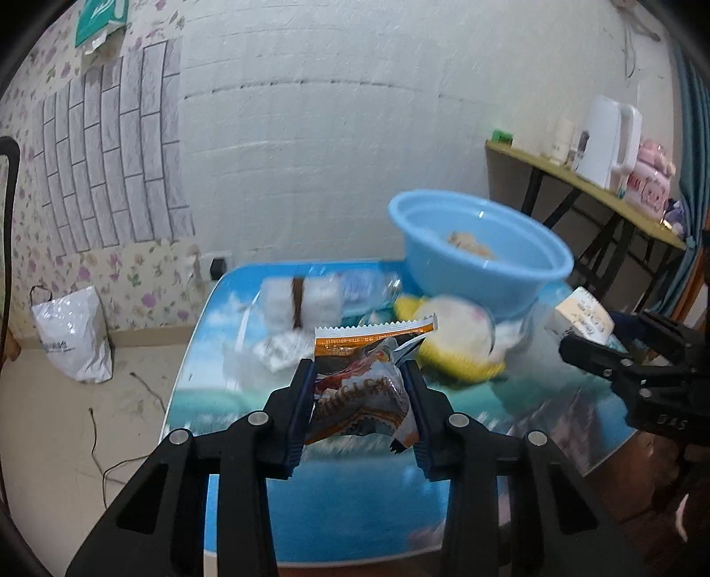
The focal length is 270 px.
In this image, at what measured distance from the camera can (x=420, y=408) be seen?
0.273ft

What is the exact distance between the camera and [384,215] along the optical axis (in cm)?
79.1

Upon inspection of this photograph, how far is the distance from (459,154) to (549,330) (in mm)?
750

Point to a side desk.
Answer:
[590,186]

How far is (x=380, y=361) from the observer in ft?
0.36

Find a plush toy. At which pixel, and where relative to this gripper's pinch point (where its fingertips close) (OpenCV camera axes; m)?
[457,337], offset (0.079, -0.003, 0.070)

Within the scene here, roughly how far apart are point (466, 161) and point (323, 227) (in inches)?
19.41

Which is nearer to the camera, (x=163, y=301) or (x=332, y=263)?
(x=332, y=263)

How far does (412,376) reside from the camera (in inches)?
3.95

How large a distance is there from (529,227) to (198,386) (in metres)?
0.48

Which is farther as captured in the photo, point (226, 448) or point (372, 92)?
point (372, 92)

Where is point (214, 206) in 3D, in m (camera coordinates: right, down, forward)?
(-0.390, -0.247, 0.644)

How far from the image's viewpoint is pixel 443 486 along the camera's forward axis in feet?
0.50

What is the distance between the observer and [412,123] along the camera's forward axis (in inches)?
24.70

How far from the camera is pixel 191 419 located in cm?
17.8

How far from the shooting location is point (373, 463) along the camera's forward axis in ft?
0.55

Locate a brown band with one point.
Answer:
(298, 304)

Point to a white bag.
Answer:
(76, 333)

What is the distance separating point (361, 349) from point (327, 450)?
0.357 ft

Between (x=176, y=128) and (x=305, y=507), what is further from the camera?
(x=176, y=128)

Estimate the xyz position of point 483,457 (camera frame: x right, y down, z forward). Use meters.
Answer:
(0.034, 0.042, 0.057)
